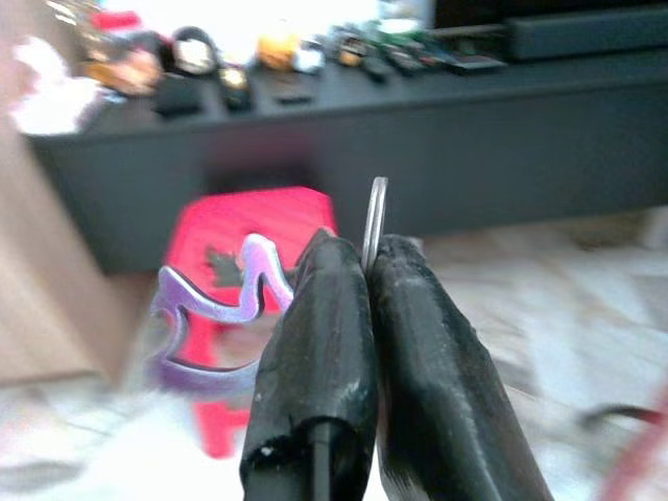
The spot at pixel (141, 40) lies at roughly 93.6cm from the camera.
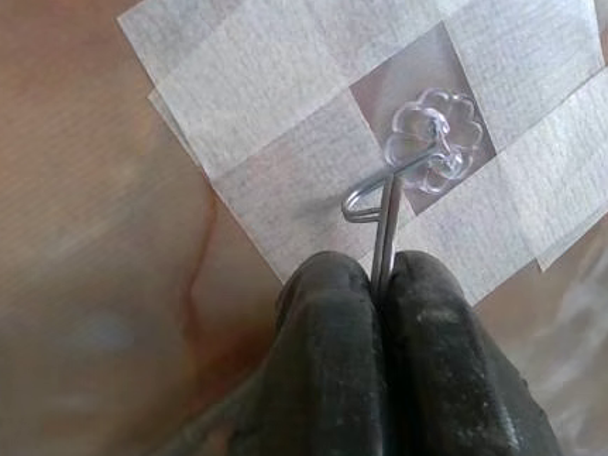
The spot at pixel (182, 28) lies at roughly 9.8cm from the camera.
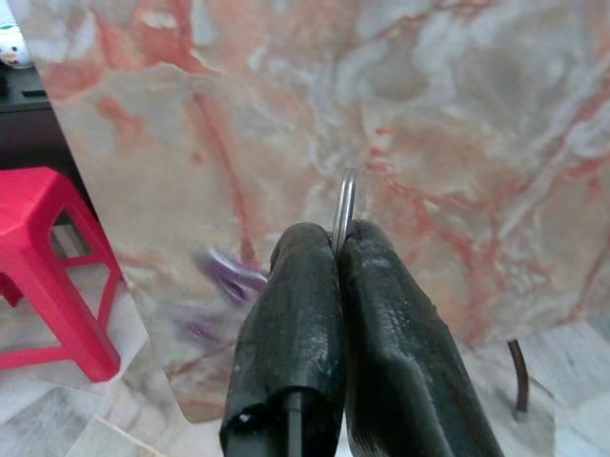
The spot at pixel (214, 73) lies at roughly 34.0cm from the camera.
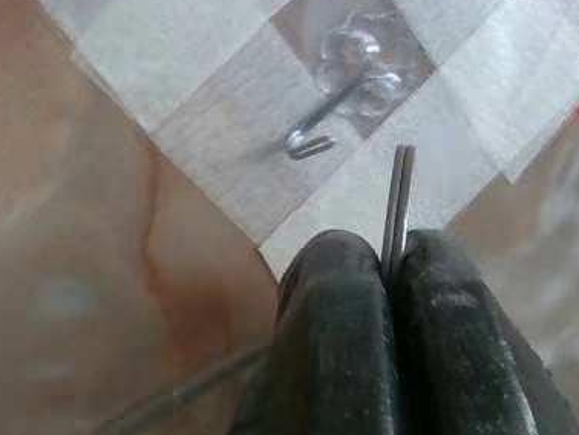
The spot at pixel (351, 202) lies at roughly 13.6cm from the camera.
